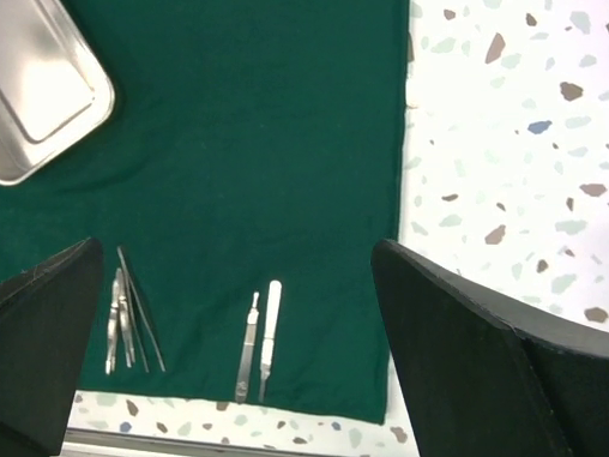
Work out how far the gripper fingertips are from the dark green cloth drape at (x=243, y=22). That's about 346 millimeters.
